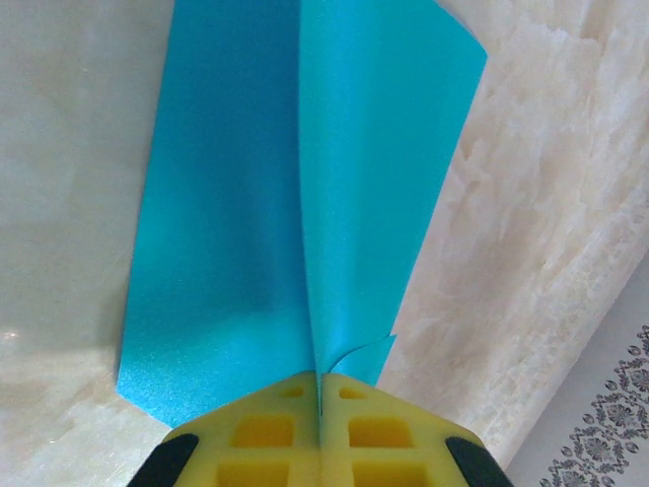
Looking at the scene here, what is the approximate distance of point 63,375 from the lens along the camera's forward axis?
8.2cm

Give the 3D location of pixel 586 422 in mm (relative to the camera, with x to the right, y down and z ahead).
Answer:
(390, 255, 573)

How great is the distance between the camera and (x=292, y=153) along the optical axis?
0.092 metres

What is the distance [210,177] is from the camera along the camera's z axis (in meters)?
0.082

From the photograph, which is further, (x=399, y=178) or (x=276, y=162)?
(x=399, y=178)

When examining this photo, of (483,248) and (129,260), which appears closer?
(129,260)

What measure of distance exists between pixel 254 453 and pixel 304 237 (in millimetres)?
58

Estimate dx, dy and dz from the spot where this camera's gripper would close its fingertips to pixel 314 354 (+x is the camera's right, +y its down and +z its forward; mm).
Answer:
(-2, 0, 34)

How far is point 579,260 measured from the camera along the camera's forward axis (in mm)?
317

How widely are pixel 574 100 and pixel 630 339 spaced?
54.4cm

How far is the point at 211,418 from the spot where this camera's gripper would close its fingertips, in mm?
32

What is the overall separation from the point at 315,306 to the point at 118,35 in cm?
8.3

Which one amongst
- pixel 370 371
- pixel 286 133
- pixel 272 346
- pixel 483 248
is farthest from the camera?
pixel 483 248

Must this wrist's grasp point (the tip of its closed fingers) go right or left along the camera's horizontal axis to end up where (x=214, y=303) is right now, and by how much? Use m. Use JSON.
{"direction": "left", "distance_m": 0.026}

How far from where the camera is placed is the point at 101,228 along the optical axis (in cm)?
7.5

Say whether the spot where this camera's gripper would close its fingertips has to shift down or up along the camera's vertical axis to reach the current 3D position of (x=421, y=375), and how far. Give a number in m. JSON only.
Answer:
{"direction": "down", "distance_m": 0.033}

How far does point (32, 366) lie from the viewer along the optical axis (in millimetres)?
77

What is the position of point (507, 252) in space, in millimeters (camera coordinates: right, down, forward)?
(100, 3, 209)

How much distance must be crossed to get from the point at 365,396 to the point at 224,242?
0.045m

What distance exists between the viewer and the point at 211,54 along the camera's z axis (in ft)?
0.238

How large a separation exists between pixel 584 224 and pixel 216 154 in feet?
0.950

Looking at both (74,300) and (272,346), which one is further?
(272,346)

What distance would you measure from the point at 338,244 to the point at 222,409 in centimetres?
5.8

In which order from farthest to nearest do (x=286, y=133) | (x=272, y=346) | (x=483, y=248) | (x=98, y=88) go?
(x=483, y=248) > (x=272, y=346) > (x=286, y=133) > (x=98, y=88)

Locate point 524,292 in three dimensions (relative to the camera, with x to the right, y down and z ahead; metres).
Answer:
(0.136, 0.030, 0.260)

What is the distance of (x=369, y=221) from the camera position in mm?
121

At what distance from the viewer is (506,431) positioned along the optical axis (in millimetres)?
444
